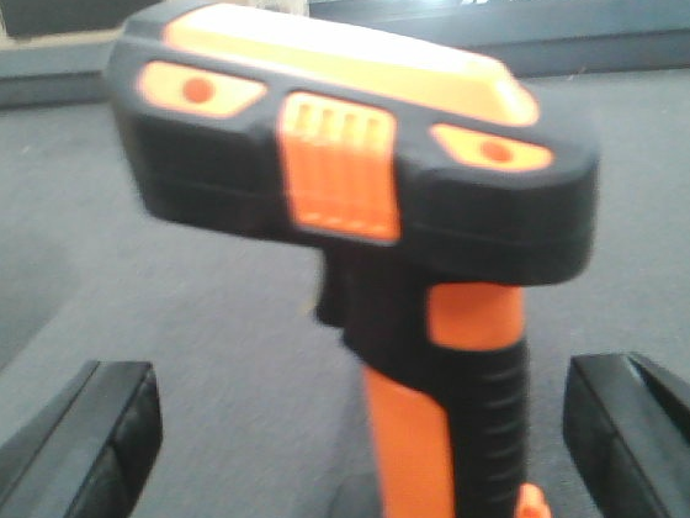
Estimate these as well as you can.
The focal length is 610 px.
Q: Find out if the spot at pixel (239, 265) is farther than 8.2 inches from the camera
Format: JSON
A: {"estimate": true}
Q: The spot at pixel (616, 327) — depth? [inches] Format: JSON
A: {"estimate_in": 12.1}
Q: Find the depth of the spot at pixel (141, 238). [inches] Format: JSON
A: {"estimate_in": 18.3}
